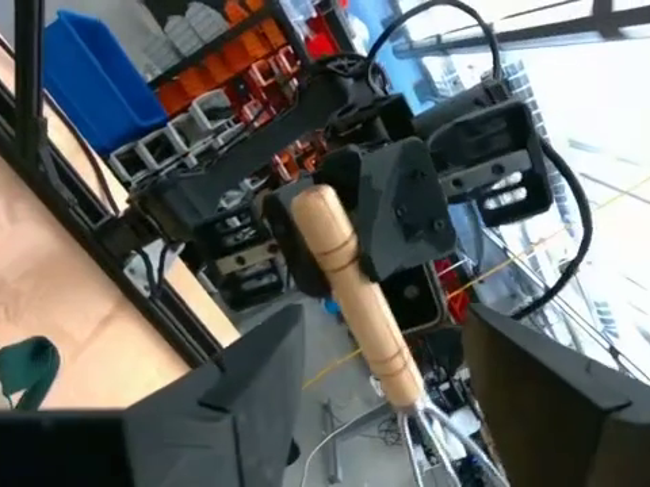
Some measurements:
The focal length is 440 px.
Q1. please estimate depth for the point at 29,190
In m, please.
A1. About 0.534 metres.

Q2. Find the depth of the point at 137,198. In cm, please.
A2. About 55.2 centimetres.

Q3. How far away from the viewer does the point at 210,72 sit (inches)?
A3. About 97.5 inches.

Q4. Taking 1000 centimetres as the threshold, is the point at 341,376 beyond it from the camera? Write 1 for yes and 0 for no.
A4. 0

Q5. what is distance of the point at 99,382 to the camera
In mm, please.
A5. About 479 millimetres.

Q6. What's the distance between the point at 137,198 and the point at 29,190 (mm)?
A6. About 124 millimetres.

